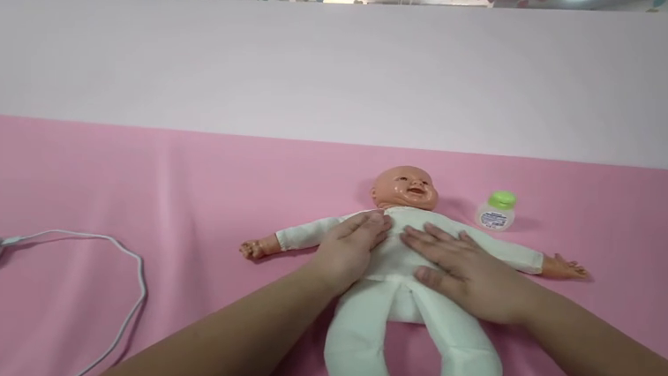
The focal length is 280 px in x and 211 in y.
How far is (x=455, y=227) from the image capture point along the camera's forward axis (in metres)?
0.43

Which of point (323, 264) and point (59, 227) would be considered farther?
point (59, 227)

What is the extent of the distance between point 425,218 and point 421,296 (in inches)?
6.28

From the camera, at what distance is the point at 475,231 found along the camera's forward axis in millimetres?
435

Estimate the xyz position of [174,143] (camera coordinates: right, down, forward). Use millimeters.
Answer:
(-457, -171, 821)

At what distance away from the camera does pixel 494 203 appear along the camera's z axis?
46.6cm

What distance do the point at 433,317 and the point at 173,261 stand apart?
365 mm

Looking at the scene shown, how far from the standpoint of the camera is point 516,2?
1502mm

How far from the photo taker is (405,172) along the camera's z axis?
483 millimetres

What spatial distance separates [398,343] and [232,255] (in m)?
0.27

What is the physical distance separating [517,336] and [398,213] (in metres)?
0.23

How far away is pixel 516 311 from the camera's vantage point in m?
0.28

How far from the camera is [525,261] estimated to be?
15.85 inches

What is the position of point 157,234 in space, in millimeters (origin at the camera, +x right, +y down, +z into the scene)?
(-288, 98, 498)

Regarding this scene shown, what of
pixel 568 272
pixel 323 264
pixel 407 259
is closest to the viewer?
pixel 323 264

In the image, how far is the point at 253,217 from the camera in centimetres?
54.5

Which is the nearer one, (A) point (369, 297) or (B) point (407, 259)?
(A) point (369, 297)

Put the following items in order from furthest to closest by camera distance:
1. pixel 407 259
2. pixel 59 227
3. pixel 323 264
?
pixel 59 227 → pixel 407 259 → pixel 323 264

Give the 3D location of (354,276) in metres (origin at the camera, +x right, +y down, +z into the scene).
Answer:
(0.024, 0.128, 0.328)

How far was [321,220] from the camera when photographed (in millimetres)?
470

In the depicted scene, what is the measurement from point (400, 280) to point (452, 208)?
11.35 inches

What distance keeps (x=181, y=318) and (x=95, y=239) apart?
25.7 centimetres

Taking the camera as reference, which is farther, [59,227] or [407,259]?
[59,227]
